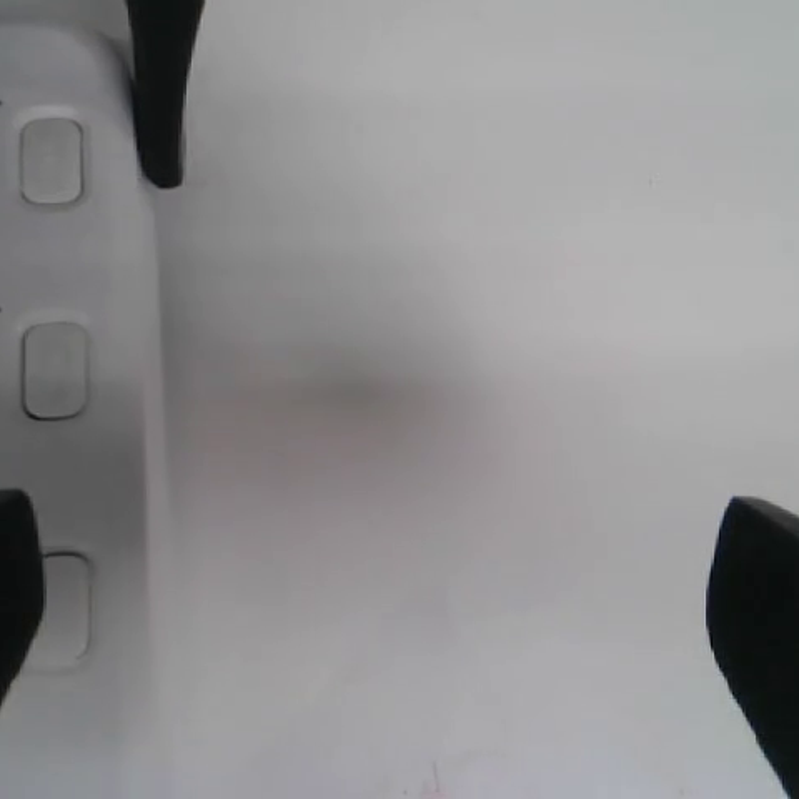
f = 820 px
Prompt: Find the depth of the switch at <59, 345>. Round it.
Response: Roughly 15 cm.

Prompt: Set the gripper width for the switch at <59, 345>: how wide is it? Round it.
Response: Just about 1 cm.

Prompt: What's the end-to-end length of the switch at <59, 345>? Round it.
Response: around 2 cm

